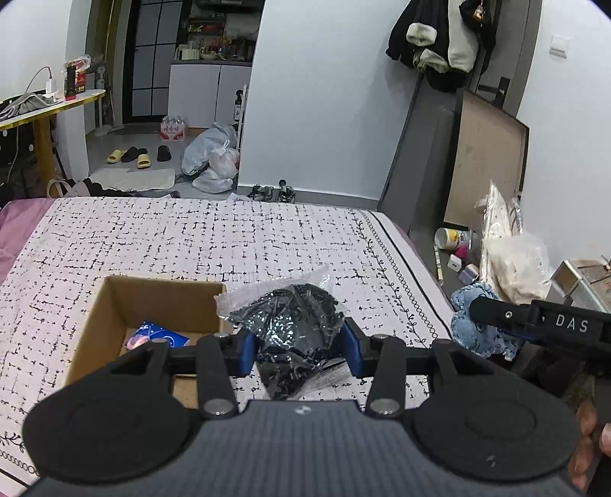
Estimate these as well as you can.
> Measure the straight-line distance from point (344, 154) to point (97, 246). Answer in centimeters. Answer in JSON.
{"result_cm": 144.5}
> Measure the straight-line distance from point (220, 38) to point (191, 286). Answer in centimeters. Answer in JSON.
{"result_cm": 306.2}
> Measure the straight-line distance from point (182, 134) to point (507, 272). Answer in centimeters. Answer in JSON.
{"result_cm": 265.4}
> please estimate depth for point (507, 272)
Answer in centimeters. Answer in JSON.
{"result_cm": 54.3}
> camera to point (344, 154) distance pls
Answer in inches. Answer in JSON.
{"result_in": 63.4}
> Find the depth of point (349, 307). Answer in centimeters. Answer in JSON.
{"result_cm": 47.8}
